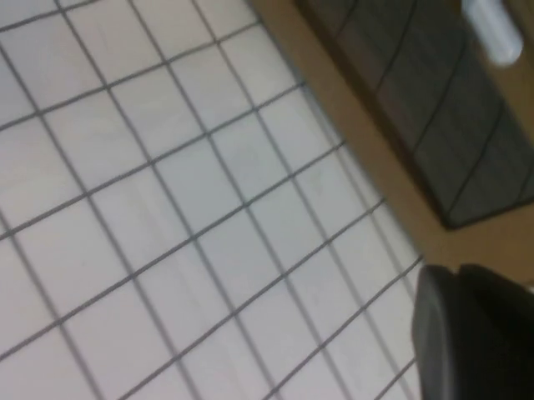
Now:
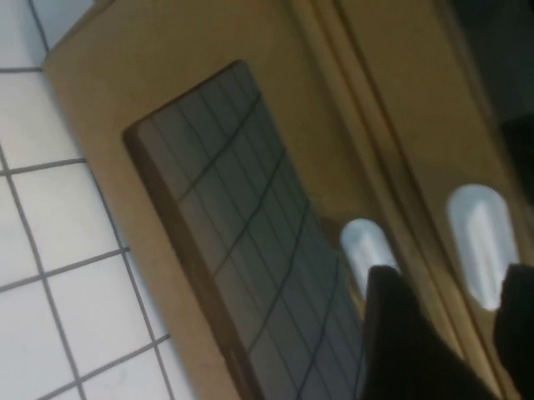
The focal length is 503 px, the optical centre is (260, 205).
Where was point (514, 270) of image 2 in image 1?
on the gripper
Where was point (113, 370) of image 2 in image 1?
[312, 167]
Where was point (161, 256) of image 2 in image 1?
[327, 80]
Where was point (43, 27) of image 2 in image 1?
out of view
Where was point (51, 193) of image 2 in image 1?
[241, 55]
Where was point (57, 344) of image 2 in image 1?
[273, 153]
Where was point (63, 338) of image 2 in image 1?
[275, 149]
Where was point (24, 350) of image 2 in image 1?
[255, 157]
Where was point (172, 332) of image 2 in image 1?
[347, 139]
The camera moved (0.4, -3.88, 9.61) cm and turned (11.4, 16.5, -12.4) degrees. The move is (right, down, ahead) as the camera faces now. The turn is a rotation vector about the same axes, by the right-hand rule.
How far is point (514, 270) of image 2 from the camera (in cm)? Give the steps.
Match in image 1: it moves with the camera, so can't triangulate
Depth ≈ 11.1 cm
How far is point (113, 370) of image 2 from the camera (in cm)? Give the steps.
Match in image 1: (312, 167)
Lens distortion: small
With the camera's turn undone = (312, 167) rotated by (-11.4, -16.5, 12.4) degrees = (162, 264)
Shift in y = 264 - 370 = -106 px
Pixels from centre = 264 - 205 = 59 px
Depth = (focal length × move down - pixels from centre × move ahead) / shift = (503 × (-3.88) - 59 × 9.61) / (-106) = (-1951.64 - 566.99) / (-106) = -2518.63 / (-106) = 23.8 cm
